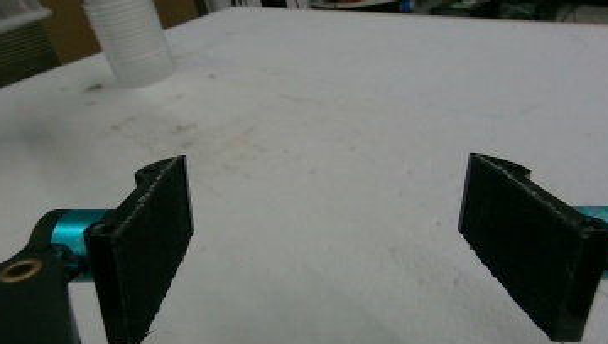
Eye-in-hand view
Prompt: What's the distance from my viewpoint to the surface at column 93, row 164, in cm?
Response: About 28 centimeters

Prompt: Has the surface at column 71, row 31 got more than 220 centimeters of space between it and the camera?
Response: No

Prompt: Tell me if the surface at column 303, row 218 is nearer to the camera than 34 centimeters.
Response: Yes

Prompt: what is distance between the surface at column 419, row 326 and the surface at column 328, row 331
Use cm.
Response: About 3 centimeters

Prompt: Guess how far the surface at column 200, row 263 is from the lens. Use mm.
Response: About 181 millimeters

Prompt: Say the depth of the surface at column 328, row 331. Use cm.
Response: About 14 centimeters

